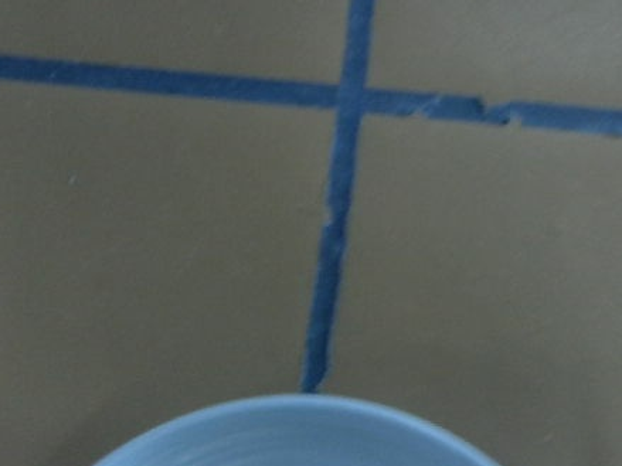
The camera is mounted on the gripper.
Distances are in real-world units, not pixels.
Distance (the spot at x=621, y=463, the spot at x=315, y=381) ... 10.9 cm
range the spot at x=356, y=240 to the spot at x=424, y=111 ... 5.5 cm
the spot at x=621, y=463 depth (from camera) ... 21.9 cm
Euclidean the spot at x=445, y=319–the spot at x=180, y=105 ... 12.8 cm
